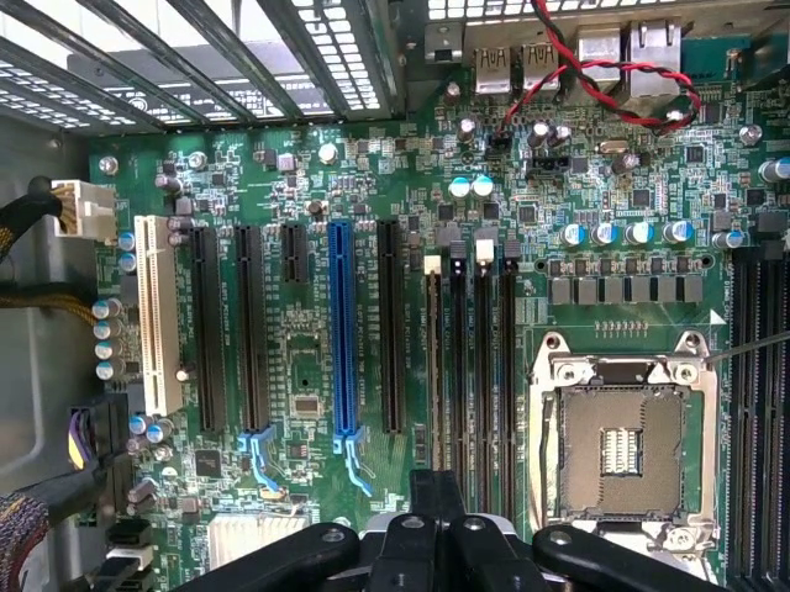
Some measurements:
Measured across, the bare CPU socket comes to 5 centimetres.
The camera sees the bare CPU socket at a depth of 20 centimetres.
